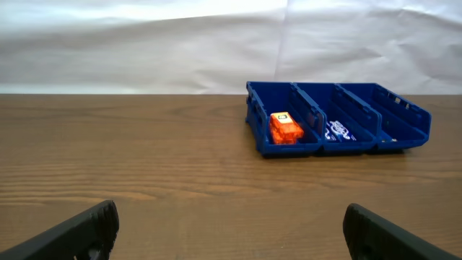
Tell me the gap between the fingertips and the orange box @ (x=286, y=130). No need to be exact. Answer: Around 13 inches
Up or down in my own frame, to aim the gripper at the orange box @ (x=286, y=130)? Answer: Down
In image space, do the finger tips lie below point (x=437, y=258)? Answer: No
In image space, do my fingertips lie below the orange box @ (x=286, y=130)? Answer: Yes
